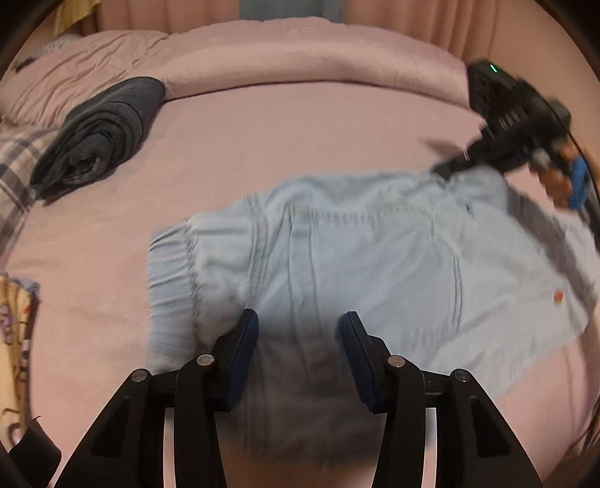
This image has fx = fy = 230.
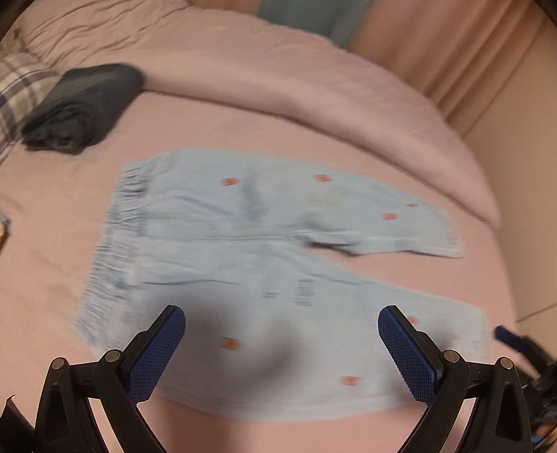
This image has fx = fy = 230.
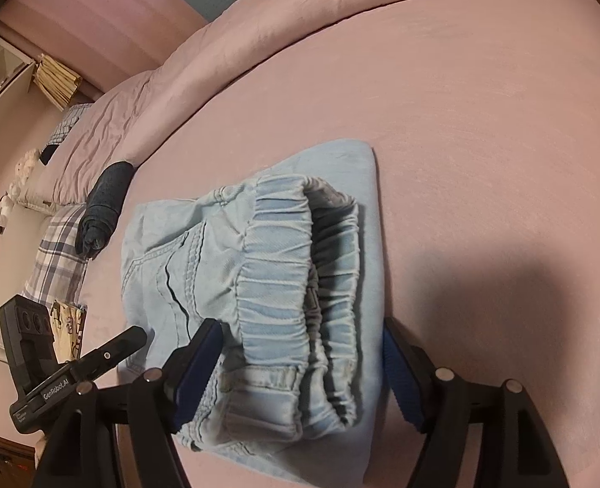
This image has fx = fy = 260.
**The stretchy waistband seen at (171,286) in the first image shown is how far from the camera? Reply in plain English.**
From where the picture was taken, the stretchy waistband seen at (171,286) in the first image shown is about 0.125 metres away.

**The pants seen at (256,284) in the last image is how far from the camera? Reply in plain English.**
Relative to the camera, the pants seen at (256,284) in the last image sits at a depth of 0.102 metres.

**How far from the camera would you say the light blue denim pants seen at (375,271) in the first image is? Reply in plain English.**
The camera's distance to the light blue denim pants seen at (375,271) in the first image comes out to 0.135 metres.

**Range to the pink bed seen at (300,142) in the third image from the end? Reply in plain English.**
The camera sees the pink bed seen at (300,142) in the third image from the end at a depth of 0.220 metres.

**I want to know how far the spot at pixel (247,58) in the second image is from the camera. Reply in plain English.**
From where the picture was taken, the spot at pixel (247,58) in the second image is about 0.488 metres away.

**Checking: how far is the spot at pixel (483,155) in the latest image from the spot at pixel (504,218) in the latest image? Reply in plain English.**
Taking depth into account, the spot at pixel (483,155) in the latest image and the spot at pixel (504,218) in the latest image are 0.040 metres apart.

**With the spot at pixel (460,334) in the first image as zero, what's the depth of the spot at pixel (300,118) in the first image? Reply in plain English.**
Subtracting the depth of the spot at pixel (460,334) in the first image from that of the spot at pixel (300,118) in the first image gives 0.139 metres.

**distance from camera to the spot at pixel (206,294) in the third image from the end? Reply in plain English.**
The distance between the lens and the spot at pixel (206,294) in the third image from the end is 0.126 metres.

